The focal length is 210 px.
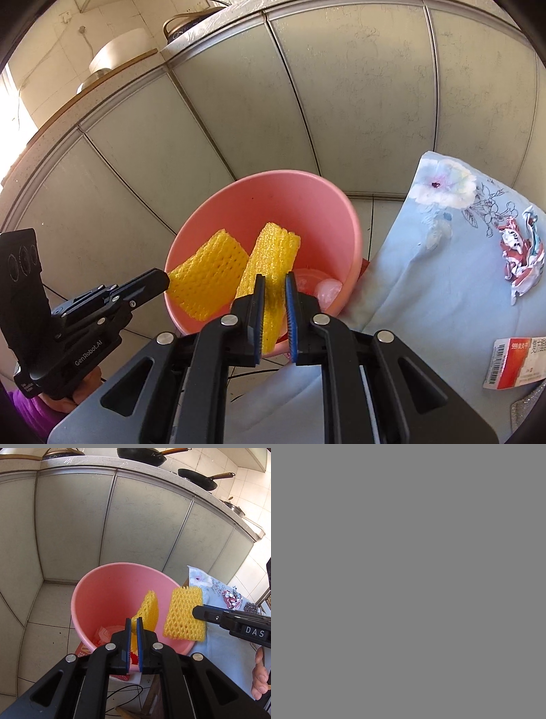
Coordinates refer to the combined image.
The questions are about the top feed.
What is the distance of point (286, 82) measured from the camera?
0.485m

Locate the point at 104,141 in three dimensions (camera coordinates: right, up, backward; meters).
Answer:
(-0.448, 0.220, -0.385)

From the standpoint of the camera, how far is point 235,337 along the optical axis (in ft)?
0.237

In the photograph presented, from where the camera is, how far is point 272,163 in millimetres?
767

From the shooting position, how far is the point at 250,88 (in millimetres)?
531

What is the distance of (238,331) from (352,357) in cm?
4.4

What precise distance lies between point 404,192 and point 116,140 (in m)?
0.939

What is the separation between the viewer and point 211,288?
0.168 m

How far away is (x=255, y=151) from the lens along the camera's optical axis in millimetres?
743

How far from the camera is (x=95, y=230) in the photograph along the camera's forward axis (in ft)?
1.295

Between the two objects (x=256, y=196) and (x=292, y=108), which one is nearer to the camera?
(x=256, y=196)

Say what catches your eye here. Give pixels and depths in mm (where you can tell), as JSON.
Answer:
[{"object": "crumpled wrapper", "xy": [522, 256]}, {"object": "light blue flowered cloth", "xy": [427, 273], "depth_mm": 136}]

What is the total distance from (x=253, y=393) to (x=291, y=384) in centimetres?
3.8

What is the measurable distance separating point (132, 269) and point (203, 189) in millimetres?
391

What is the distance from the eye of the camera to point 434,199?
16.5 cm

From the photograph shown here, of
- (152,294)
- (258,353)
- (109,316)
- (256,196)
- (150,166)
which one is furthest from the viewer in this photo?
(150,166)

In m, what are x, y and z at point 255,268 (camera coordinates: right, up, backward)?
(-0.013, -0.030, -0.143)

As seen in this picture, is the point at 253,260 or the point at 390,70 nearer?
the point at 253,260
